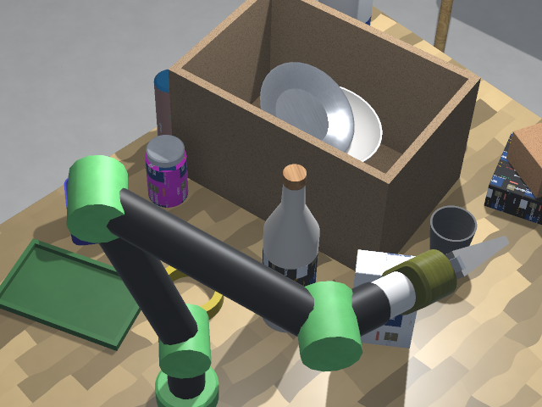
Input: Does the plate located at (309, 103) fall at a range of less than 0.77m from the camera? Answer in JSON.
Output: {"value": false}
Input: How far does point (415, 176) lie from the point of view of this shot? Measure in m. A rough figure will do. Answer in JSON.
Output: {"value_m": 1.7}
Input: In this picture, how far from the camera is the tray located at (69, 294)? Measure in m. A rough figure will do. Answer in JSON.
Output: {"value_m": 1.7}
